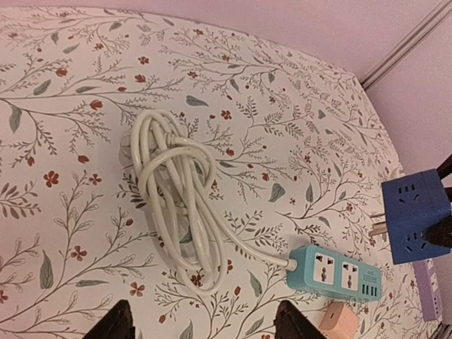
1. Does the teal power strip show up to the left of the hand in the frame? Reply YES or NO.
NO.
2. With respect to the picture, does the pink cube near 340,323 head down or up to reach the teal power strip?
Up.
3. Moving left or right — which one takes the gripper away from the pink cube near 340,323?
Left.
